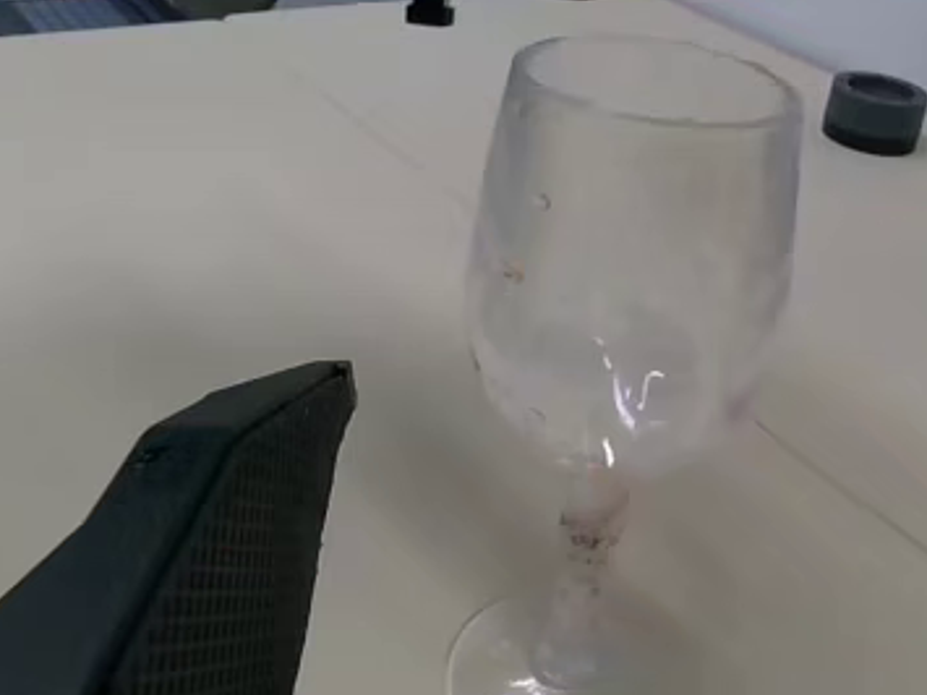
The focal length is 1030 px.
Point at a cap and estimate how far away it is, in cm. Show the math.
Position in the image: (878, 111)
Edges: (828, 102), (922, 124)
Size in pixels = sqrt((922 - 828)^2 + (124 - 102)^2) = 97 px
True size ≈ 6.3 cm
Distance = focal length * true size / size in pixels = 1030 * 6.3 / 97 = 66.9 cm
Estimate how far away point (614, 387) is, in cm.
21.6
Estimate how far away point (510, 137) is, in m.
0.21
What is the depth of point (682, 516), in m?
0.35
